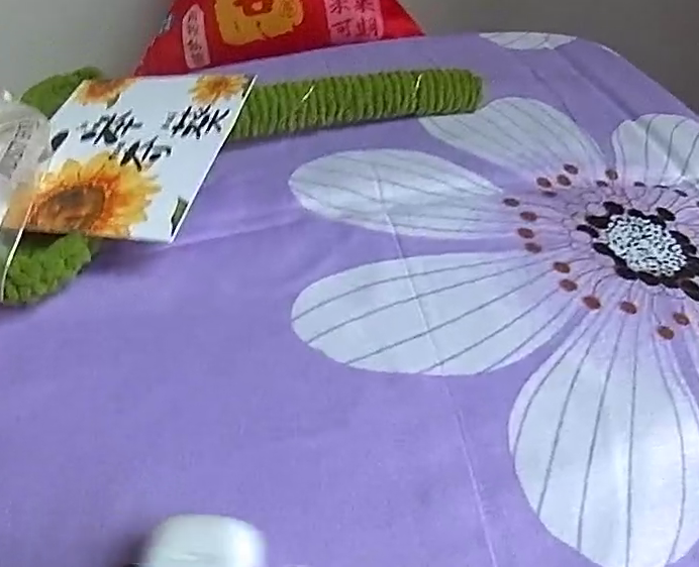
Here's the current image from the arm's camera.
[request] Compute the depth of point (290, 565) in camera coordinates.
[A] 0.062 metres
[B] 0.133 metres
[C] 0.612 metres
[D] 0.286 metres
[reply] [B] 0.133 metres
[request] Depth of point (230, 224) from the viewer?
[A] 0.347 metres
[B] 0.233 metres
[C] 0.768 metres
[D] 0.516 metres
[reply] [B] 0.233 metres
[request] Camera distance of point (202, 196)?
[A] 0.063 metres
[B] 0.099 metres
[C] 0.157 metres
[D] 0.248 metres
[reply] [D] 0.248 metres
[request] Give me the direct distance from point (180, 375) to point (128, 458).
[A] 0.018 metres
[B] 0.031 metres
[reply] [B] 0.031 metres
[request] How far is point (290, 565) to point (202, 196)?
[A] 0.161 metres
[B] 0.098 metres
[C] 0.435 metres
[D] 0.264 metres
[reply] [A] 0.161 metres
